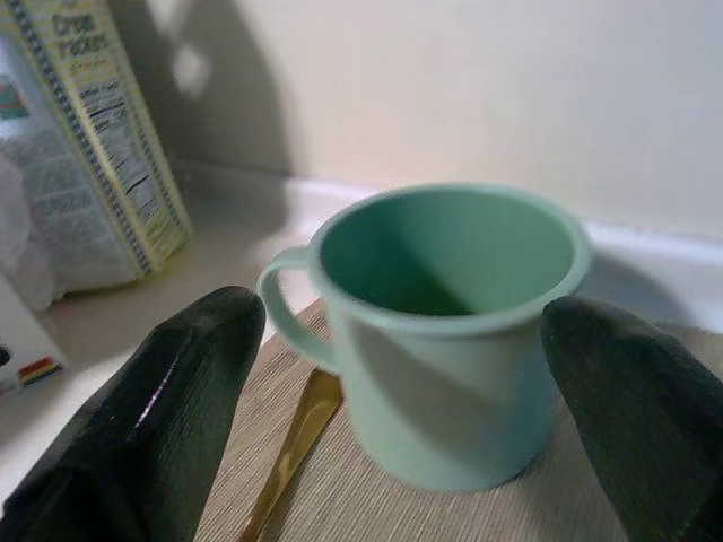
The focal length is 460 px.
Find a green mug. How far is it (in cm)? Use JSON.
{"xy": [435, 277], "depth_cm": 18.9}
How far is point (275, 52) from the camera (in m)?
0.284
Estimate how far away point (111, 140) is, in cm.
24.1
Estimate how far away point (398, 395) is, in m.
0.133
